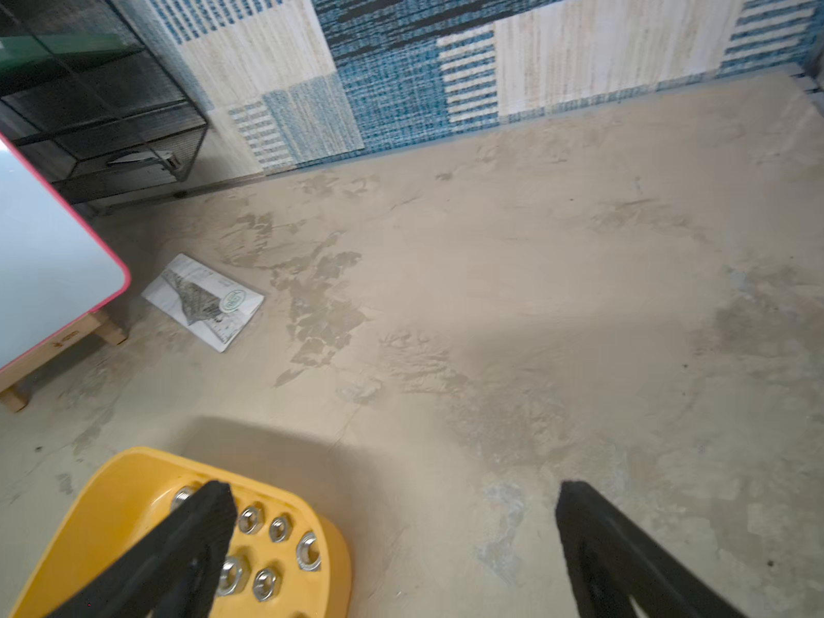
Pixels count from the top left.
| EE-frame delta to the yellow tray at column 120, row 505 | 25.2 centimetres to the left, 20.6 centimetres down and 14.3 centimetres forward |
